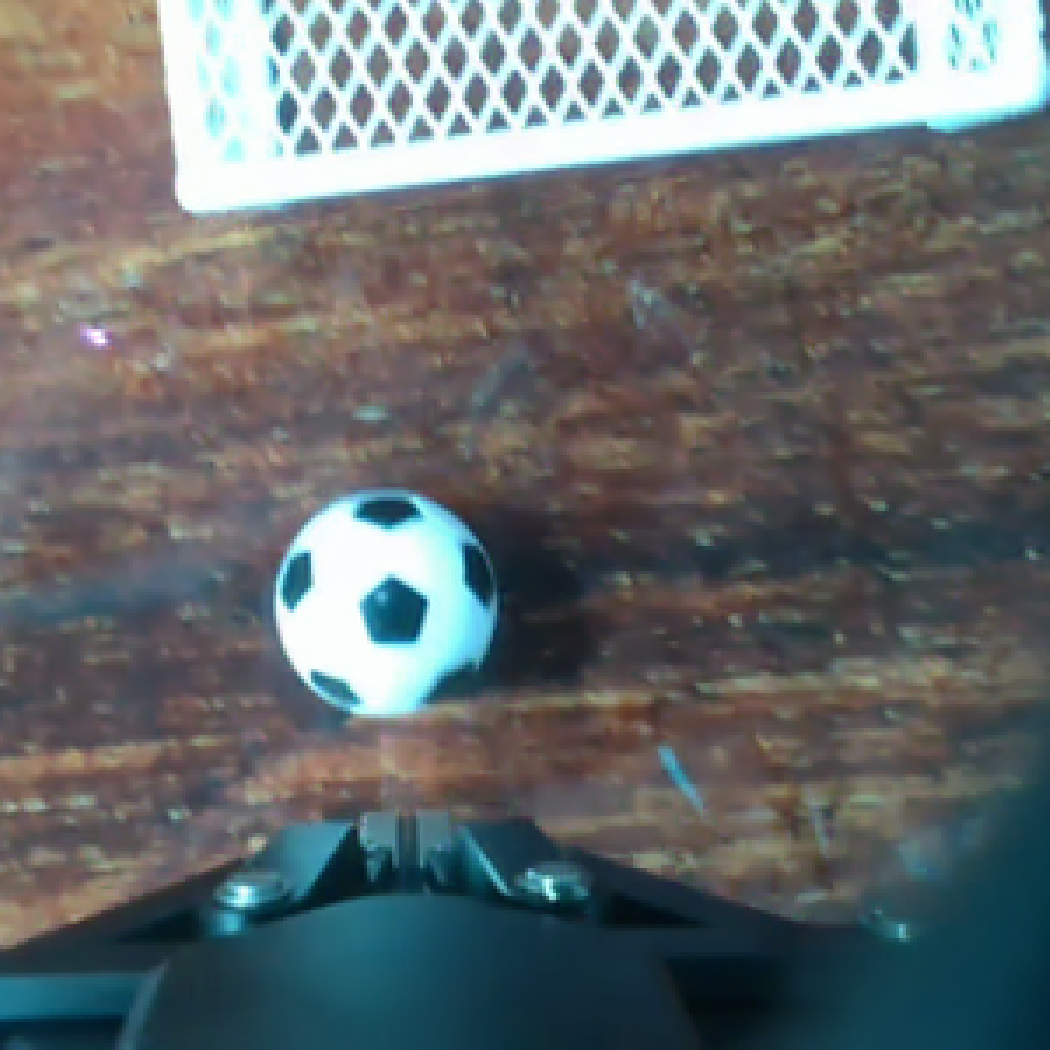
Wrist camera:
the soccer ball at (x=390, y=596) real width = 36 millimeters
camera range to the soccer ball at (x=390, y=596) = 248 millimeters
